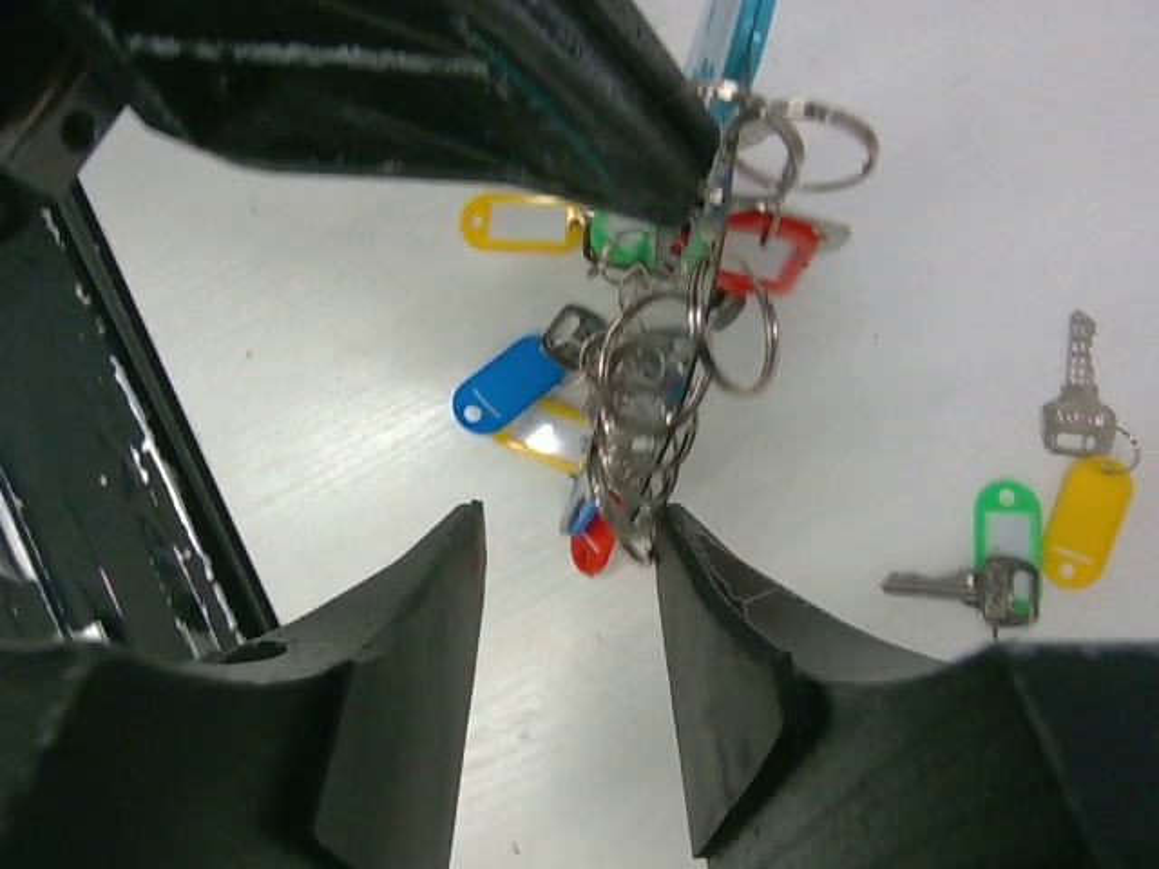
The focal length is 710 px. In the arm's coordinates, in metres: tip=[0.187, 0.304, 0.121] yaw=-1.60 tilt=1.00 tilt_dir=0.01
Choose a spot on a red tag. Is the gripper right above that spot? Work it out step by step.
Red tag: at (593, 547)
Where the gripper would land: (589, 516)
Gap right in the picture: about 0.001 m
Gap up in the picture: about -0.011 m
Picture right, in the arm's axes = (cos(yaw), sin(yaw)) = (cos(-1.60), sin(-1.60)) = (-0.029, -1.000)
Picture up, in the arm's axes = (-sin(yaw), cos(yaw)) = (1.000, -0.029)
Move = gap right * picture right + gap up * picture up = 0.001 * (-0.029, -1.000) + (-0.011) * (1.000, -0.029) = (-0.011, -0.001) m
Goal = tip + move = (0.187, 0.304) + (-0.011, -0.001) = (0.176, 0.303) m
Length of the move = sqrt((-0.011)^2 + (-0.001)^2) = 0.011 m
Lined up (within 0.02 m)? 0.011 < 0.02, so yes
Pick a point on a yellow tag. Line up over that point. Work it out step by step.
Yellow tag: at (1096, 493)
Where the gripper would land: (589, 516)
Gap right in the picture: about 0.178 m
Gap up in the picture: about 0.008 m
Picture right, in the arm's axes = (cos(yaw), sin(yaw)) = (cos(-1.60), sin(-1.60)) = (-0.029, -1.000)
Picture up, in the arm's axes = (-sin(yaw), cos(yaw)) = (1.000, -0.029)
Move = gap right * picture right + gap up * picture up = 0.178 * (-0.029, -1.000) + 0.008 * (1.000, -0.029) = (0.003, -0.178) m
Goal = tip + move = (0.187, 0.304) + (0.003, -0.178) = (0.190, 0.126) m
Length of the move = sqrt(0.003^2 + (-0.178)^2) = 0.178 m
Lined up already (within 0.02 m)? 0.178 >= 0.02, so no
